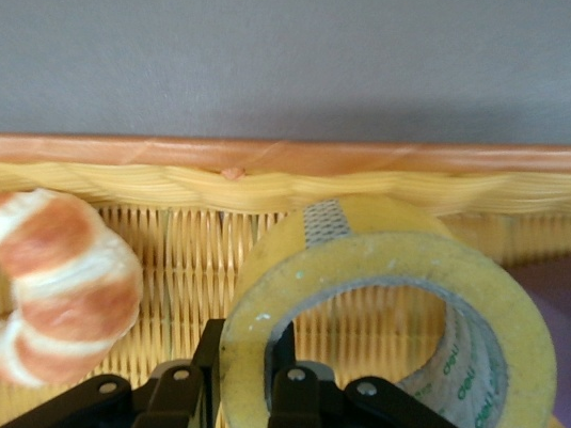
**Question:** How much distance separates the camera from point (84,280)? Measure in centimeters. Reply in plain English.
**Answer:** The camera depth at point (84,280) is 17.7 cm.

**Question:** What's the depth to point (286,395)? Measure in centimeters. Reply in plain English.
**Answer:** Point (286,395) lies at roughly 10.9 cm from the camera.

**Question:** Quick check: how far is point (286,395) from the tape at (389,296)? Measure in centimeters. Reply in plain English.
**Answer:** In the real scene, point (286,395) and the tape at (389,296) are separated by 13.1 cm, point to point.

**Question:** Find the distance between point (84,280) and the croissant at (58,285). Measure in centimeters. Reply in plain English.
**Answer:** The distance of point (84,280) from the croissant at (58,285) is about 1.1 cm.

